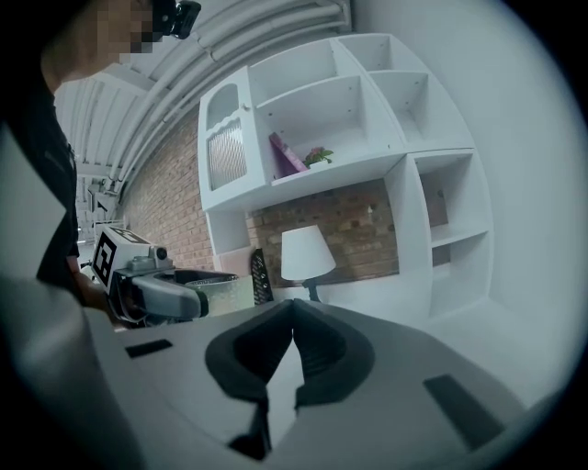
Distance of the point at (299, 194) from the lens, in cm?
I'd estimate 56.3cm.
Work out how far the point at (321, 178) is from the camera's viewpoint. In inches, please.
Close to 16.4in.
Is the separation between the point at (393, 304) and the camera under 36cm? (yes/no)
no
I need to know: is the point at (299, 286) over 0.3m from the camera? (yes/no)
yes
